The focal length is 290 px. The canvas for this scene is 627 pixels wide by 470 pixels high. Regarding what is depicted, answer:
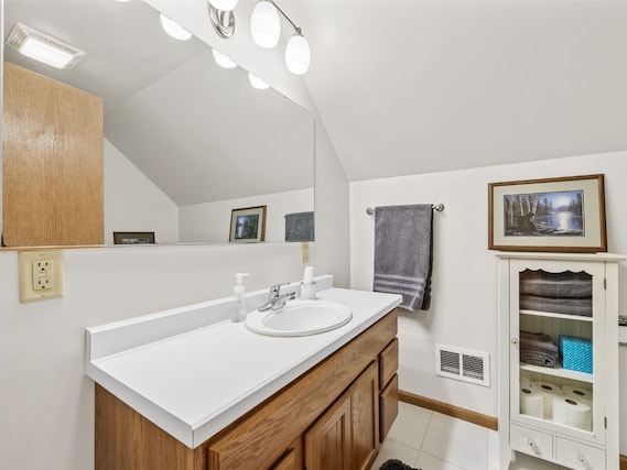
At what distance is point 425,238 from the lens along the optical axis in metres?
1.72

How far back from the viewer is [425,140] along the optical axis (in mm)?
1613

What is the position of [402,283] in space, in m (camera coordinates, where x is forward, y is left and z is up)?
(1.78, -0.56, -0.30)

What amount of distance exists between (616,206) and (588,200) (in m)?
0.11

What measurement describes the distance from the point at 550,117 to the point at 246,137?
4.70ft

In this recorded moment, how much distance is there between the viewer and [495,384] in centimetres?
161

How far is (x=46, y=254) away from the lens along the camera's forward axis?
75 cm

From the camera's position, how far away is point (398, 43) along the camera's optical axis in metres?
1.30

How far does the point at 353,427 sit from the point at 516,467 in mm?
1001

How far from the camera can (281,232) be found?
4.90 ft

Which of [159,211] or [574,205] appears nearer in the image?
[159,211]

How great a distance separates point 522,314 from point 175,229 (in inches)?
62.3

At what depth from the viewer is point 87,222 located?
836mm

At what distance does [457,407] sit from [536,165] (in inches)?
57.8

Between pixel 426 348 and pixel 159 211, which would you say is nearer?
pixel 159 211

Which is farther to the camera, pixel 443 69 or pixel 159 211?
pixel 443 69

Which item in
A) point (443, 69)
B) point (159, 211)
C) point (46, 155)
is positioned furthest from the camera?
point (443, 69)

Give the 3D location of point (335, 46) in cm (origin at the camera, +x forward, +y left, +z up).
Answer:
(143, -11, 94)

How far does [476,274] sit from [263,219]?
124 cm

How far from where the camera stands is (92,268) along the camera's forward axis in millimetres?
833

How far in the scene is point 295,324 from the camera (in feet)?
4.13

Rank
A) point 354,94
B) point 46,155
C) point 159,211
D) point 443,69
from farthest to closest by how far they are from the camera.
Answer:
point 354,94 → point 443,69 → point 159,211 → point 46,155

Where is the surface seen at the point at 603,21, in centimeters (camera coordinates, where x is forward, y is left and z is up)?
(100, -105, 77)
